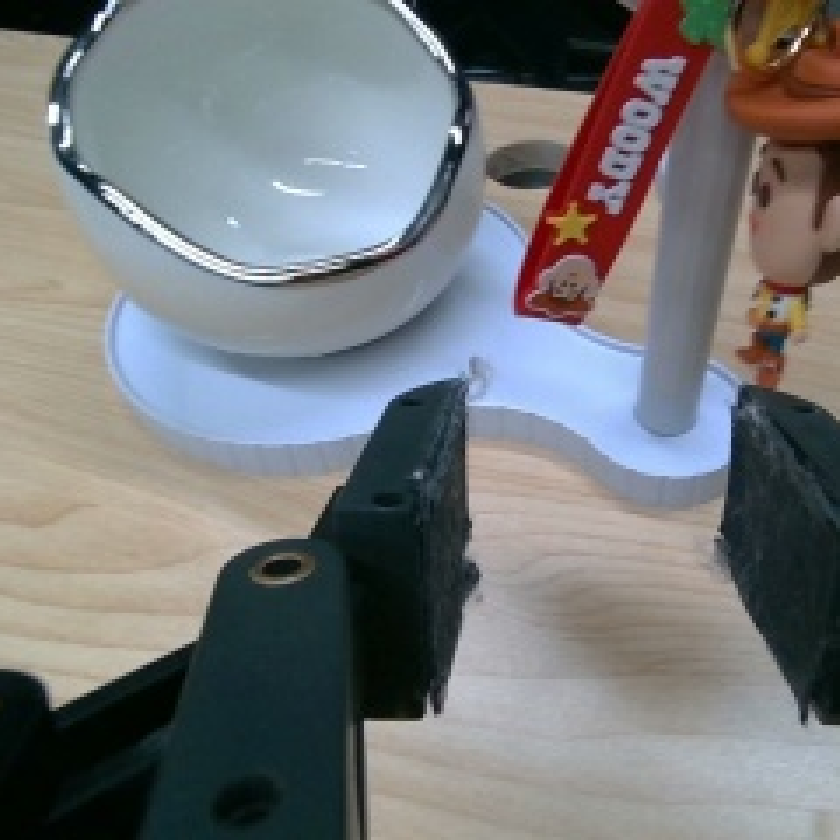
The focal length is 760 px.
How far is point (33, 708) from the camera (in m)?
0.055
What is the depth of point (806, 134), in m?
0.149
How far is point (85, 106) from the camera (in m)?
0.231
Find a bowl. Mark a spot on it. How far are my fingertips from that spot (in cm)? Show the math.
Where the fingertips would meet: at (597, 464), depth ~ 11.2 cm
Bowl: at (267, 138), depth ~ 29.2 cm
Ahead = object depth - fingertip depth = 29.2 - 11.2 = 18.0 cm
Right of the fingertips ~ -11.3 cm
Down from the fingertips ~ -11.5 cm
Straight-line distance = sqrt(ahead**2 + right**2 + down**2) = sqrt(18.0**2 + (-11.3)**2 + (-11.5)**2) = 24.2 cm
